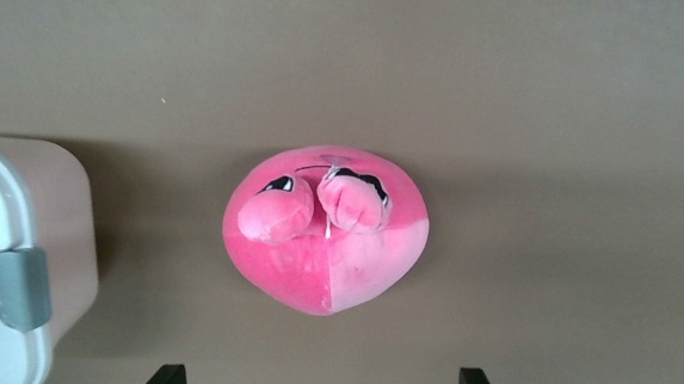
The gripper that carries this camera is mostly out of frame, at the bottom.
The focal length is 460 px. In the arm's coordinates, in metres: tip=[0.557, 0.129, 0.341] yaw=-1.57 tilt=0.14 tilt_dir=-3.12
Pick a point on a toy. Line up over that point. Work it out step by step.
Toy: at (325, 224)
Where the gripper would land: (340, 226)
Gap right in the image ≈ -0.012 m
Gap up in the image ≈ 0.001 m
Image right, in the arm's axes = (cos(yaw), sin(yaw)) = (cos(-1.57), sin(-1.57)) = (0.001, -1.000)
Image up, in the arm's axes = (-sin(yaw), cos(yaw)) = (1.000, 0.001)
Move = gap right × image right + gap up × image up = -0.012 × (0.001, -1.000) + 0.001 × (1.000, 0.001) = (0.001, 0.012) m
Goal = tip + move = (0.557, 0.129) + (0.001, 0.012) = (0.558, 0.141) m
Distance to move = √(0.001² + 0.012²) = 0.012 m
Lined up before moving (within 0.02 m)? 0.012 < 0.02, so yes
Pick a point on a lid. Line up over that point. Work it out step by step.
Lid: at (12, 298)
Where the gripper would land: (340, 226)
Gap right in the image ≈ -0.253 m
Gap up in the image ≈ -0.050 m
Image right, in the arm's axes = (cos(yaw), sin(yaw)) = (cos(-1.57), sin(-1.57)) = (0.001, -1.000)
Image up, in the arm's axes = (-sin(yaw), cos(yaw)) = (1.000, 0.001)
Move = gap right × image right + gap up × image up = -0.253 × (0.001, -1.000) + (-0.050) × (1.000, 0.001) = (-0.050, 0.253) m
Goal = tip + move = (0.557, 0.129) + (-0.050, 0.253) = (0.507, 0.382) m
Distance to move = √((-0.050)² + 0.253²) = 0.258 m
Lined up before moving (within 0.02 m)? 0.258 ≥ 0.02, so no
